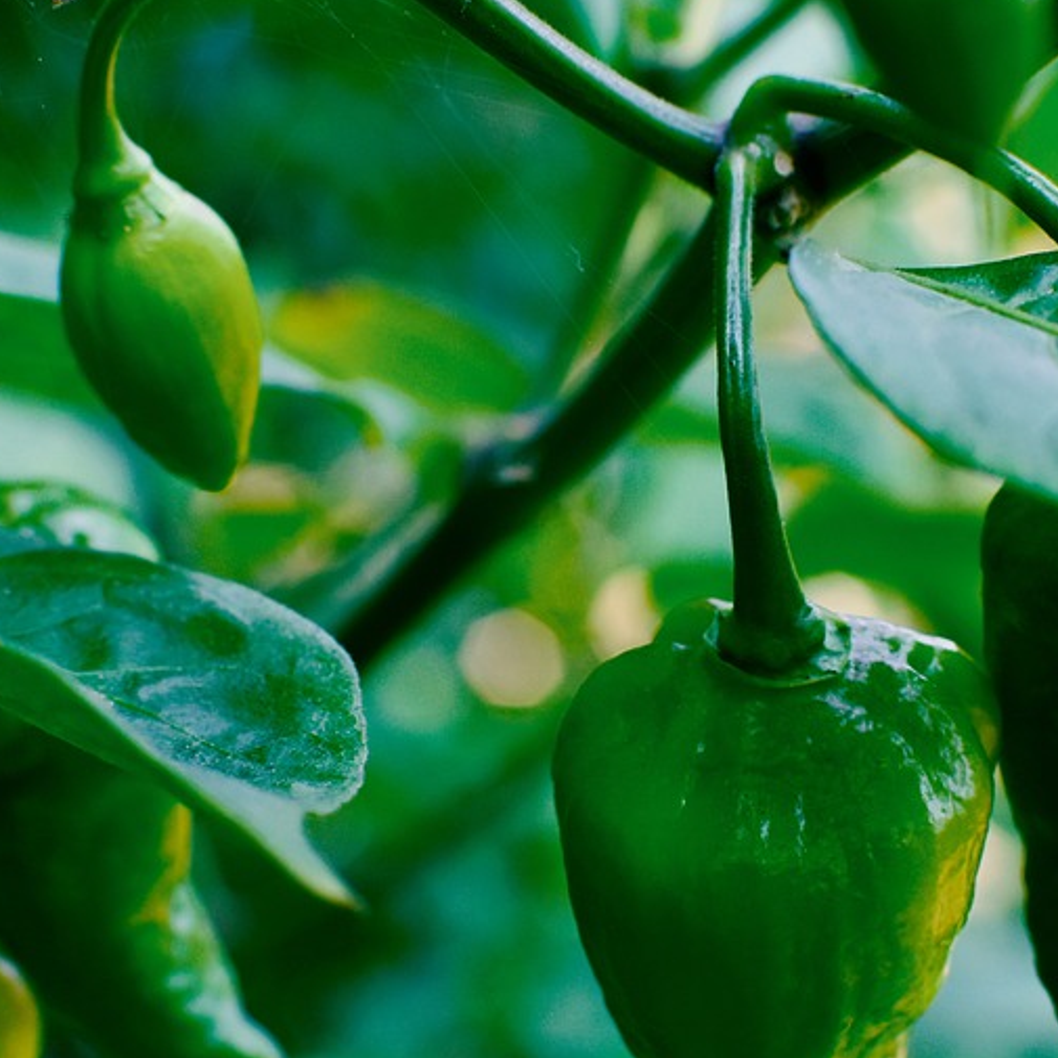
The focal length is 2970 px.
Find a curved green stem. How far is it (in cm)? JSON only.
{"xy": [740, 436], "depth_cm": 19.7}
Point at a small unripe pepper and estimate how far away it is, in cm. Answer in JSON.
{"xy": [778, 893], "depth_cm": 20.5}
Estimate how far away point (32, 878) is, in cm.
24.2
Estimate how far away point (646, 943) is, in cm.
20.8
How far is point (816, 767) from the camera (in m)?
0.208
